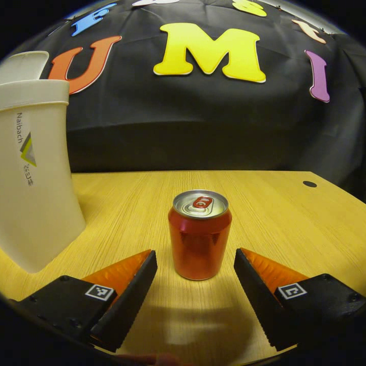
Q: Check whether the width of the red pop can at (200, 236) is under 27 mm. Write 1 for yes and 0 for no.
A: 0
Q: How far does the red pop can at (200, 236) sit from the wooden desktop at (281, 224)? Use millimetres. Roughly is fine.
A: approx. 227 mm
